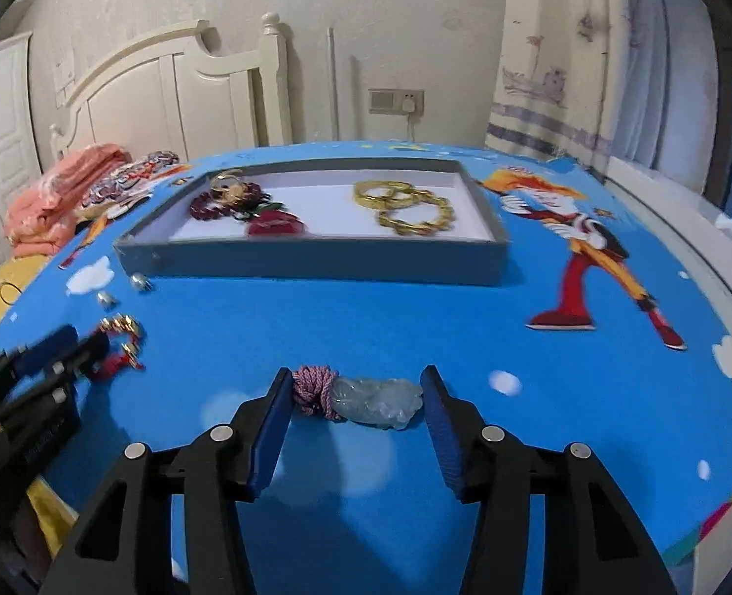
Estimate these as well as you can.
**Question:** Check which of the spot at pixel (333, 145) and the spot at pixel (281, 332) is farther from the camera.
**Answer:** The spot at pixel (333, 145).

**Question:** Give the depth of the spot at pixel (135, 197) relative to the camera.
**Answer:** 36.7 centimetres.

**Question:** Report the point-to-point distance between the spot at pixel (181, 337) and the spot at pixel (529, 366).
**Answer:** 18.8 centimetres.

